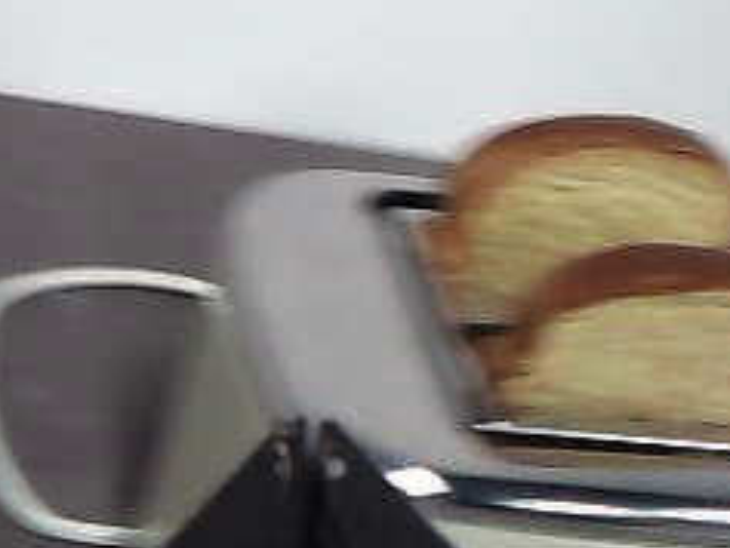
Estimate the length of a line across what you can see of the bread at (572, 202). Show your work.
Physical size ≈ 9.5 cm
Opposite edges: (429, 254), (716, 151)
Size in the image = √((716 − 429)² + (254 − 151)²) = 305 px
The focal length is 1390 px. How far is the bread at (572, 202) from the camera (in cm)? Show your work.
Depth = focal length × physical size / size in the image = 1390 × 9.5 / 305 = 43.3 cm
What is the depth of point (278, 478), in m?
0.12
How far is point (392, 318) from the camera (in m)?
0.39
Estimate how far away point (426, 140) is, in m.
0.88
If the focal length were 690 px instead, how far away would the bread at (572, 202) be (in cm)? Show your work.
Depth = focal length × physical size / size in the image = 690 × 9.5 / 305 = 21.5 cm
